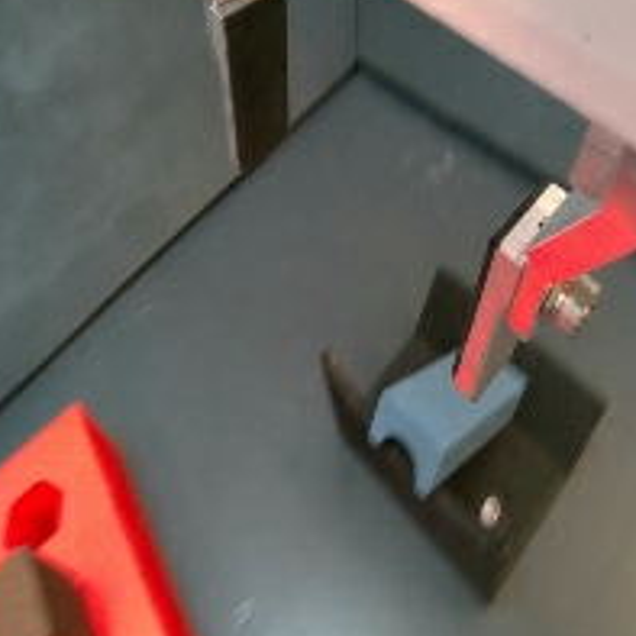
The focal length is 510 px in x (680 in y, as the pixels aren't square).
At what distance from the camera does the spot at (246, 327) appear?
39.5 cm
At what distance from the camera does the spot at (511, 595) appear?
27.7 cm
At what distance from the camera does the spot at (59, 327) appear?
41.0 cm
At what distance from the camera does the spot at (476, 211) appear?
40.6 cm
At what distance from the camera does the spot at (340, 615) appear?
28.8 cm
